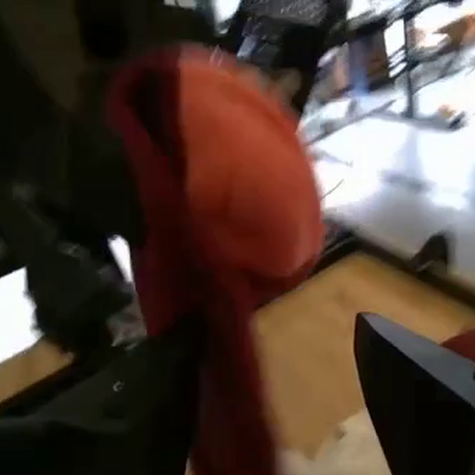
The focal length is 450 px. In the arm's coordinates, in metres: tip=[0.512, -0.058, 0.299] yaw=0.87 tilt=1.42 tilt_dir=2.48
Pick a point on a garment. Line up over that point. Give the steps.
Garment: at (224, 222)
Spot straight below the gripper: (288, 328)
Gap right in the picture ≈ -0.006 m
Gap up in the picture ≈ 0.001 m
Picture right, in the arm's axes = (cos(yaw), sin(yaw)) = (cos(0.87), sin(0.87)) = (0.645, 0.764)
Picture up, in the arm's axes = (-sin(yaw), cos(yaw)) = (-0.764, 0.645)
Move = gap right * picture right + gap up * picture up = -0.006 * (0.645, 0.764) + 0.001 * (-0.764, 0.645) = (-0.005, -0.004) m
Goal = tip + move = (0.512, -0.058) + (-0.005, -0.004) = (0.507, -0.062) m
Length of the move = sqrt((-0.005)^2 + (-0.004)^2) = 0.006 m
Already lined up (within 0.02 m)? 0.006 < 0.02, so yes
